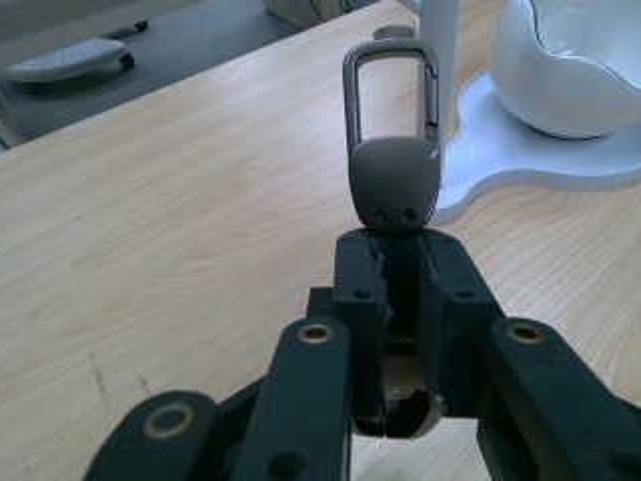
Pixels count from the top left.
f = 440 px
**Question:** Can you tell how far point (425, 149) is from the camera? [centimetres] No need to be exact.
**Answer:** Around 10cm

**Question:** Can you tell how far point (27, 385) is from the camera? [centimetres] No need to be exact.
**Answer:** Around 26cm

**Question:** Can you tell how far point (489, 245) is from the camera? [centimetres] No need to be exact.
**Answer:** Around 28cm

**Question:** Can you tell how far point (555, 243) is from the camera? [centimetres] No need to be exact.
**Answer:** Around 28cm

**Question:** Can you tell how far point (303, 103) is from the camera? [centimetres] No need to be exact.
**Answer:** Around 42cm

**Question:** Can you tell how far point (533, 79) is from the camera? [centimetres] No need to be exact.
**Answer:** Around 28cm

